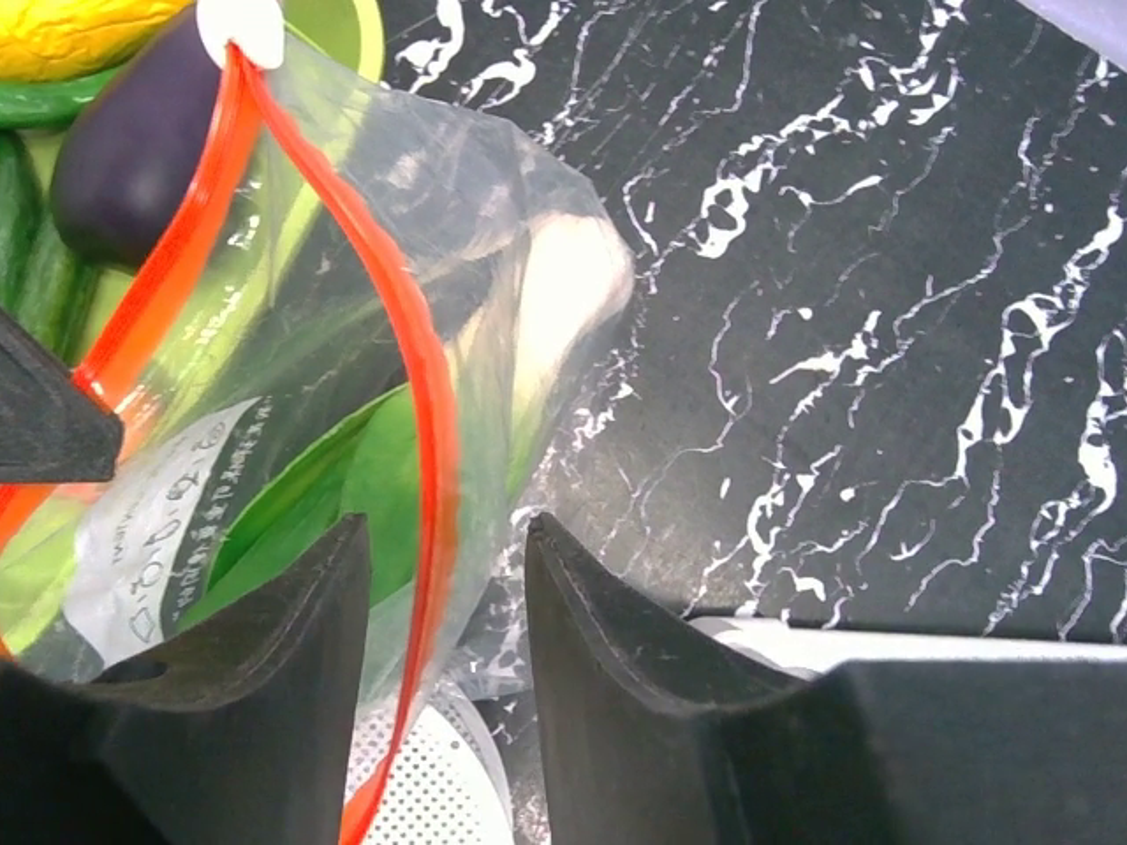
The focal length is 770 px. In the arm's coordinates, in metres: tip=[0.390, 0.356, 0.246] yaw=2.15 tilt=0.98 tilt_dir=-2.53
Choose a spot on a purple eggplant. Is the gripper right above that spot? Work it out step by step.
Purple eggplant: pixel (141, 150)
Where the gripper would land: (455, 517)
Error right in the image ≈ -0.126 m
Error up in the image ≈ 0.152 m
Image right, in the arm's axes = (cos(yaw), sin(yaw)) = (cos(2.15), sin(2.15)) = (-0.547, 0.837)
Image up, in the arm's axes = (-sin(yaw), cos(yaw)) = (-0.837, -0.547)
Move = error right × image right + error up × image up = -0.126 × (-0.547, 0.837) + 0.152 × (-0.837, -0.547) = (-0.058, -0.189) m
Target = tip + move = (0.390, 0.356) + (-0.058, -0.189) = (0.332, 0.167) m
Length of the move = √((-0.058)² + (-0.189)²) = 0.198 m
Lined up (within 0.02 m)? 0.198 ≥ 0.02, so no
